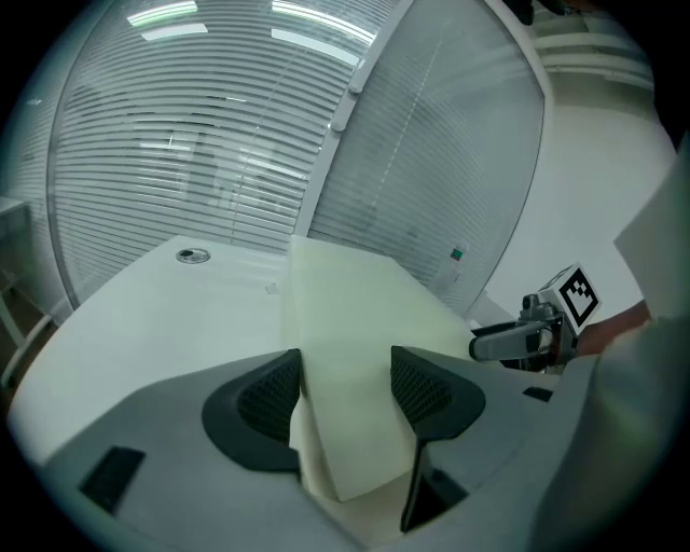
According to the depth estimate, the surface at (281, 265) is 35.5 centimetres from the camera.
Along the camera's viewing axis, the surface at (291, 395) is 7.3 centimetres out.
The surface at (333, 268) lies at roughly 15.5 centimetres from the camera.
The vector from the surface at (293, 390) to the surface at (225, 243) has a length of 39.9 centimetres.
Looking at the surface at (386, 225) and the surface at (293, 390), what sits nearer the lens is the surface at (293, 390).
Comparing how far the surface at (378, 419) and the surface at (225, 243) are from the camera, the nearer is the surface at (378, 419).
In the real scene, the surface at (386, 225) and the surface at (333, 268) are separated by 36.5 centimetres, point to point.
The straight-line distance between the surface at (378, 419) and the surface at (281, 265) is 34.5 centimetres.
